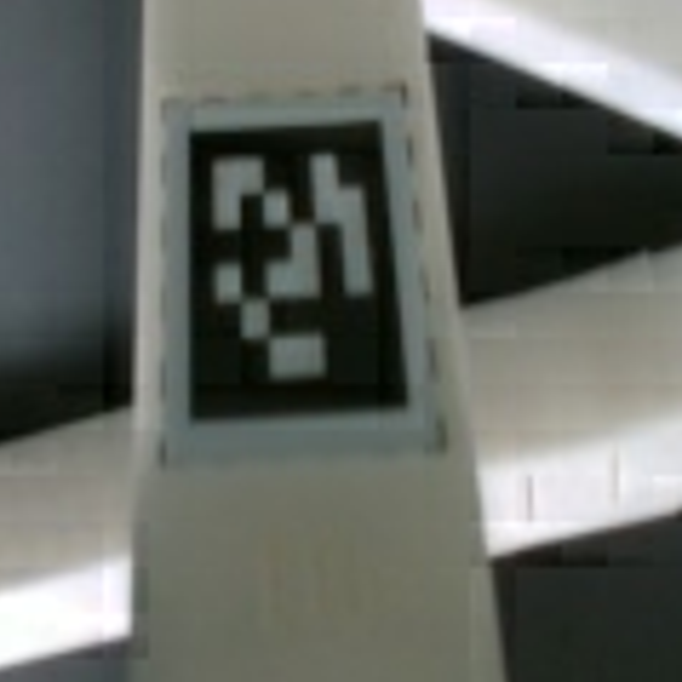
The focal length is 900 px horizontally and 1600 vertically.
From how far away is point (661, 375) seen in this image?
0.741 feet

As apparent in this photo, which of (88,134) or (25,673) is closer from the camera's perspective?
(88,134)

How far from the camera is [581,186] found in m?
0.23

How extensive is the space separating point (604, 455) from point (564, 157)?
41mm

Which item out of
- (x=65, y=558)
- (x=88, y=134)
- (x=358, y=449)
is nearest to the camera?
(x=358, y=449)

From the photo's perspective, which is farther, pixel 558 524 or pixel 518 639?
pixel 518 639

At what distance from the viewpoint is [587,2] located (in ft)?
0.58

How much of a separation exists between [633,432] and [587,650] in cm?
10.9

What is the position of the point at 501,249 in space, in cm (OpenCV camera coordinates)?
(4.1, -1.3, 23.7)

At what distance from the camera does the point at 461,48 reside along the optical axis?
0.691ft

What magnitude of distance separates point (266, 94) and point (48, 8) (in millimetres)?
129

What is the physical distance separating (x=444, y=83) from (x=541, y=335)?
0.05m

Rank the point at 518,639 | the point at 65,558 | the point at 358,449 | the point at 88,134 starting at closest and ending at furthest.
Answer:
1. the point at 358,449
2. the point at 88,134
3. the point at 65,558
4. the point at 518,639

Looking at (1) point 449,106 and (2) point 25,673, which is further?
(2) point 25,673

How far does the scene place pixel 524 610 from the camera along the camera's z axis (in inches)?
12.11

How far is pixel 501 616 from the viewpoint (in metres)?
0.31

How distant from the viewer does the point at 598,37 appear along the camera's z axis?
0.17m

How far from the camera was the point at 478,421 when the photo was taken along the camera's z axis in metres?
0.23

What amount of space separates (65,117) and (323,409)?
0.504 ft

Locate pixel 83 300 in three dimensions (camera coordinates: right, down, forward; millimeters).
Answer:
(-69, -6, 239)

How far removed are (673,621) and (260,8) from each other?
262mm

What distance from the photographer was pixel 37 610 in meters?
0.24

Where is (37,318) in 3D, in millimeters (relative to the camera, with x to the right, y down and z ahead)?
(-83, -4, 240)
